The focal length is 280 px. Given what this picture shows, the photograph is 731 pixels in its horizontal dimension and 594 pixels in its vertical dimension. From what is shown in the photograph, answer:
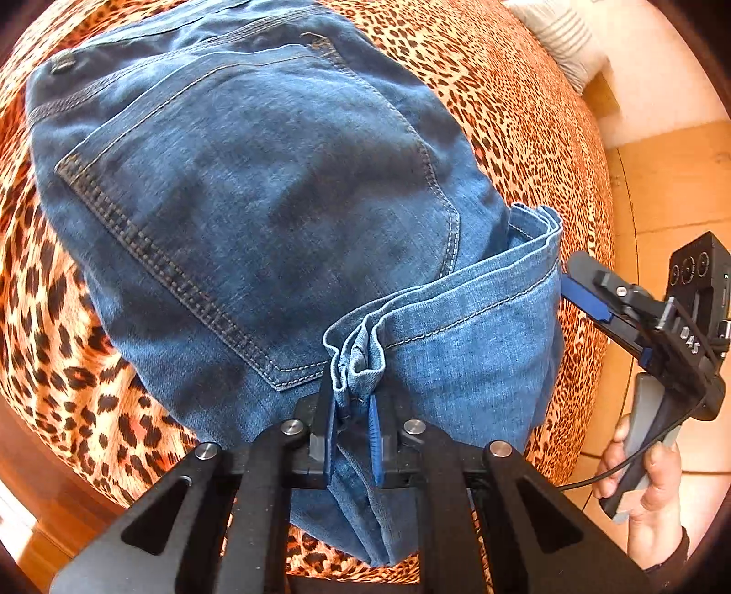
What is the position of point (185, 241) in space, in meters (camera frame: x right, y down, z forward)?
(-0.068, -0.024, 0.095)

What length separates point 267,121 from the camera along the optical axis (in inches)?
4.10

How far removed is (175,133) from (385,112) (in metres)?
0.113

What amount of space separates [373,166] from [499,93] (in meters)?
0.259

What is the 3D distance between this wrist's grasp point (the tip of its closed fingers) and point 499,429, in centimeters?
8.9

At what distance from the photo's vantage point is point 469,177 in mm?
165

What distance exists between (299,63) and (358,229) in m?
0.109

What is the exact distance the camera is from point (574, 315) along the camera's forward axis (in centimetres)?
26.6

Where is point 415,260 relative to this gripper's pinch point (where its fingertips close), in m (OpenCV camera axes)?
(0.030, -0.055, 0.006)

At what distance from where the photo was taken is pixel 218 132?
3.82 inches

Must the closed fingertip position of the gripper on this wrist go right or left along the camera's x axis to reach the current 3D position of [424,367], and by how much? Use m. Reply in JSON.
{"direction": "right", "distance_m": 0.032}

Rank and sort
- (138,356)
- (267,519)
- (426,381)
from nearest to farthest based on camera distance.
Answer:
(267,519), (138,356), (426,381)

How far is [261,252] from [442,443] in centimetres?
9.5

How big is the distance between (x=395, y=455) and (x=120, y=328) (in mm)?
113

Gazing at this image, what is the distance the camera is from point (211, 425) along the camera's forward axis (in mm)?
99

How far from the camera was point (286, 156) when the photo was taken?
108 millimetres

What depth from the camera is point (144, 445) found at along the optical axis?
0.279 feet

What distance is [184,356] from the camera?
98mm

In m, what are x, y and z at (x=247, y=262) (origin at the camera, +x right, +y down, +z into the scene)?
(-0.043, -0.016, 0.106)

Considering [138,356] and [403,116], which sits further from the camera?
[403,116]

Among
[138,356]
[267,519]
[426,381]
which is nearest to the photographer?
[267,519]

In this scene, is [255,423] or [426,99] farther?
[426,99]

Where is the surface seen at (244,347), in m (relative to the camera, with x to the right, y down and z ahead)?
(-0.046, 0.019, 0.109)

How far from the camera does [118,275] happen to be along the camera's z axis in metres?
0.082

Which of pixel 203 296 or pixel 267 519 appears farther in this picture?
pixel 203 296

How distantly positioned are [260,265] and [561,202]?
347mm

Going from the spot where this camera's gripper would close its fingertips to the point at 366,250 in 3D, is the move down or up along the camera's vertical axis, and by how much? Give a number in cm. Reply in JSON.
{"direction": "up", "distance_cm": 5.8}
